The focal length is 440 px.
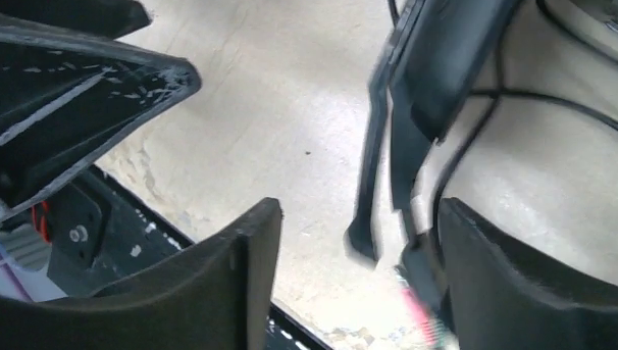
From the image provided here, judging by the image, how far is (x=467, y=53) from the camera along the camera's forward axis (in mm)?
134

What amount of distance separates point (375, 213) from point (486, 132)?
79mm

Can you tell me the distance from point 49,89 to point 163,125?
16.8 cm

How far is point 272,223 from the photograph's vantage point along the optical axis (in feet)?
0.452

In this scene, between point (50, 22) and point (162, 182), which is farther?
point (162, 182)

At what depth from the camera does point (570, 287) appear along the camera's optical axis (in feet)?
0.231

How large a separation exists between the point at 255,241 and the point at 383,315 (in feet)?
0.589

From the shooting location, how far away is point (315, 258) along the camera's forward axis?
286 millimetres

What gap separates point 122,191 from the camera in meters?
0.364

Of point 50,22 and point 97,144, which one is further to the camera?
point 50,22

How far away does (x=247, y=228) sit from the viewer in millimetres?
117

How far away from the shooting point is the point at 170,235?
13.66 inches

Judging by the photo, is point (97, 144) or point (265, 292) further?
point (97, 144)

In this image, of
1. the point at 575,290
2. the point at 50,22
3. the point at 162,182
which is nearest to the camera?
the point at 575,290

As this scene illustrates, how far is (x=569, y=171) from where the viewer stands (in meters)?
0.196

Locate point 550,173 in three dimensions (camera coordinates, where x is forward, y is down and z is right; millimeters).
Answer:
(200, 0, 116)

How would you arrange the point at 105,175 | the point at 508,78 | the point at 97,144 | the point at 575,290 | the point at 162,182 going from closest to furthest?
the point at 575,290 → the point at 97,144 → the point at 508,78 → the point at 162,182 → the point at 105,175

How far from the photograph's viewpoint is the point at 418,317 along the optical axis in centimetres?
25.9

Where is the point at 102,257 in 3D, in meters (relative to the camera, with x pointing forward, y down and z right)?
(0.388, 0.067, -0.168)

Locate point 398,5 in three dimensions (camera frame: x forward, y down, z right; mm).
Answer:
(217, -85, 45)

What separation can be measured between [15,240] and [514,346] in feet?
1.585

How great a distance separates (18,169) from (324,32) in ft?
0.502

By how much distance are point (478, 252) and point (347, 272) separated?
0.182 meters
